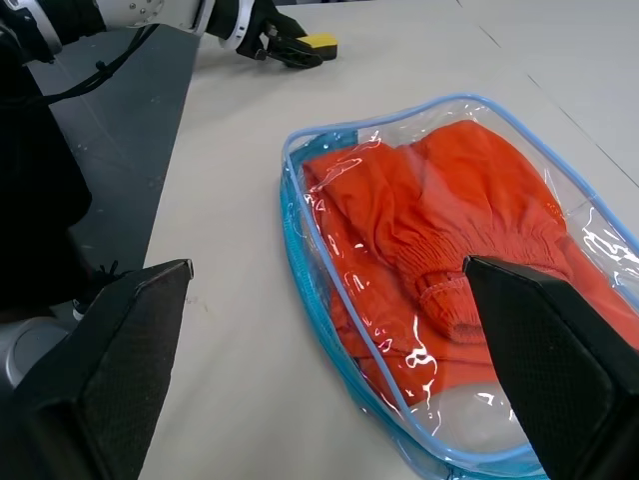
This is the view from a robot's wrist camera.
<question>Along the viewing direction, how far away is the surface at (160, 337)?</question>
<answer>It's about 8.0 cm away.</answer>
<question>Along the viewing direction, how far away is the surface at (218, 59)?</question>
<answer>It's about 47.8 cm away.</answer>
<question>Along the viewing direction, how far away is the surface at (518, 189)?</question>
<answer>It's about 25.8 cm away.</answer>
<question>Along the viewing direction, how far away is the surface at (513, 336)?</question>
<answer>It's about 7.9 cm away.</answer>
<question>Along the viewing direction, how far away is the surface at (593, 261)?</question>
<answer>It's about 25.3 cm away.</answer>
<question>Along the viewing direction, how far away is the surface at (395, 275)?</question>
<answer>It's about 23.3 cm away.</answer>
